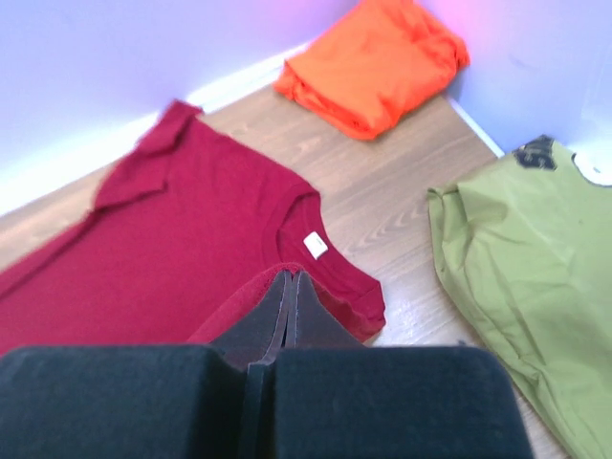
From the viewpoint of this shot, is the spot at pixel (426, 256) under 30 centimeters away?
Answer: no
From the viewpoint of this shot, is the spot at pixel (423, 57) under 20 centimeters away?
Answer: no
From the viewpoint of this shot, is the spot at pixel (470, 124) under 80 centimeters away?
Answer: yes
